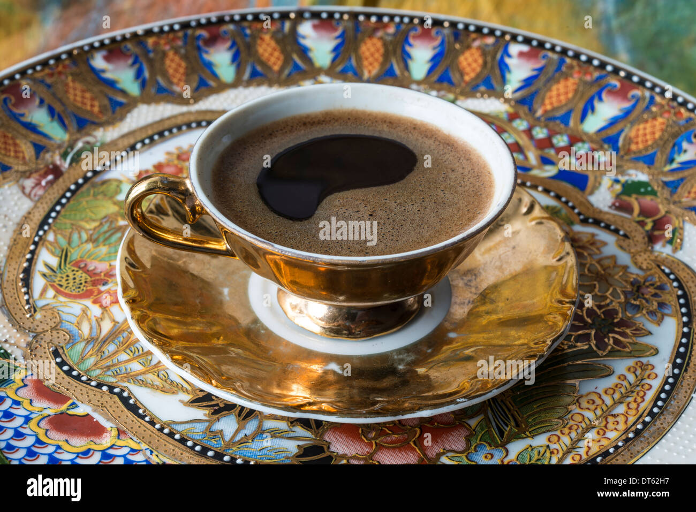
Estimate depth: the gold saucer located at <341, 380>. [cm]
26.6 centimeters.
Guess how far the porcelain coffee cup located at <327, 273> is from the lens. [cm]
25.4 centimeters.
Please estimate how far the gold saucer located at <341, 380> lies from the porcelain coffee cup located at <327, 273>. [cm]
2.9 centimeters.
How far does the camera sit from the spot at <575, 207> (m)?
0.327 meters.
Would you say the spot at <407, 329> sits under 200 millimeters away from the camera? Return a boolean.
False
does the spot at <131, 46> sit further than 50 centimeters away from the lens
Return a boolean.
False
